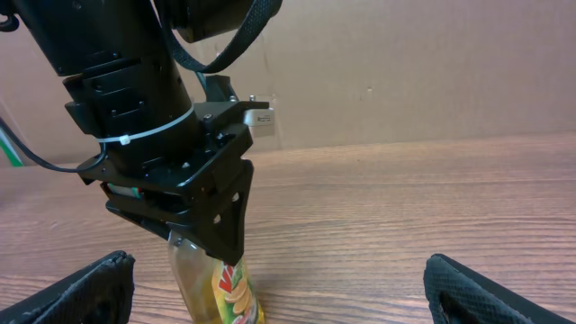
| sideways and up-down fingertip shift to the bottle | Left 0.05 meters, down 0.10 meters |
